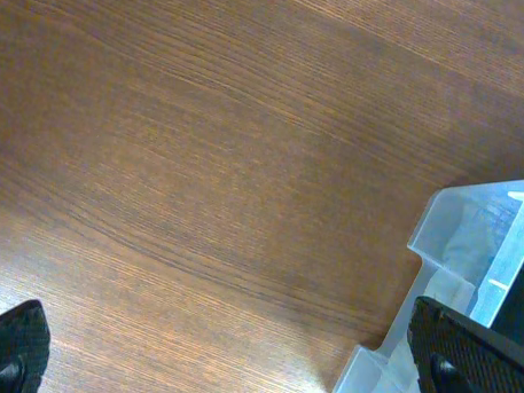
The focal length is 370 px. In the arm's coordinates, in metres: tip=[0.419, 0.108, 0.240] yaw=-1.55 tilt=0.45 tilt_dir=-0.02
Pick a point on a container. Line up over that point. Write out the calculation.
Container: pixel (481, 222)
Going straight down, the gripper lands at: (225, 221)
Error right in the image ≈ 0.196 m
Error up in the image ≈ 0.007 m
Image right, in the arm's axes = (cos(yaw), sin(yaw)) = (cos(-1.55), sin(-1.55)) = (0.021, -1.000)
Image up, in the arm's axes = (-sin(yaw), cos(yaw)) = (1.000, 0.021)
Move = error right * image right + error up * image up = 0.196 * (0.021, -1.000) + 0.007 * (1.000, 0.021) = (0.011, -0.196) m
New position = tip + move = (0.419, 0.108) + (0.011, -0.196) = (0.430, -0.088) m
Distance to move = sqrt(0.011^2 + (-0.196)^2) = 0.196 m
Lined up before moving (within 0.02 m)? 0.196 >= 0.02, so no
